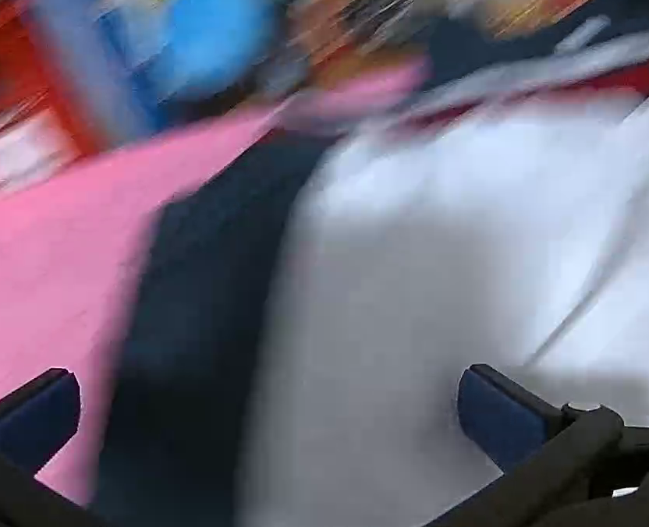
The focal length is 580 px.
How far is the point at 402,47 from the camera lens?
1.208ft

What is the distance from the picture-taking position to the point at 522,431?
103 mm

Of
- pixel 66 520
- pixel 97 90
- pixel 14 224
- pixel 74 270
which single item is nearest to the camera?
pixel 66 520

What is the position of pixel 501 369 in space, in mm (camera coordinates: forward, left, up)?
(146, -46, -28)

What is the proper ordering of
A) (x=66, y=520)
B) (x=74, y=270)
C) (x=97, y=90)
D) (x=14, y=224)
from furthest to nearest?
1. (x=97, y=90)
2. (x=14, y=224)
3. (x=74, y=270)
4. (x=66, y=520)

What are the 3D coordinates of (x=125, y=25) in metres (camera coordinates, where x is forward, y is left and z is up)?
(0.330, 0.123, 0.150)

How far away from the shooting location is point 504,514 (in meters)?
0.065

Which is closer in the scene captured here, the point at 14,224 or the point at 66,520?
the point at 66,520

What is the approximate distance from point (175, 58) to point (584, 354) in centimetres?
29.2

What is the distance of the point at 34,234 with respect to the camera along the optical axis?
290 mm

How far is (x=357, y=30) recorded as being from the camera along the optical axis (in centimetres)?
37.1

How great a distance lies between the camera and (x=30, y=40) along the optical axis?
1.030 ft

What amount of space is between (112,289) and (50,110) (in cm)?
17.8

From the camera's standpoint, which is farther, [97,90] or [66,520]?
[97,90]

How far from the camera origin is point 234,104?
1.186 feet

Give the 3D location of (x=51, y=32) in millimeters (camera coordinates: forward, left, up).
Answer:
(315, 169, 144)

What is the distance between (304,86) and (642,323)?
11.01 inches

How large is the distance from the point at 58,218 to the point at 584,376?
0.882 ft

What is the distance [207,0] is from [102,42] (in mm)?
79

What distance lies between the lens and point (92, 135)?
1.182 feet

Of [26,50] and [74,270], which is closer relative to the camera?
[74,270]

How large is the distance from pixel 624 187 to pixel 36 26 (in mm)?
333

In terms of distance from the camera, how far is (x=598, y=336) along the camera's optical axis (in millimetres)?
143
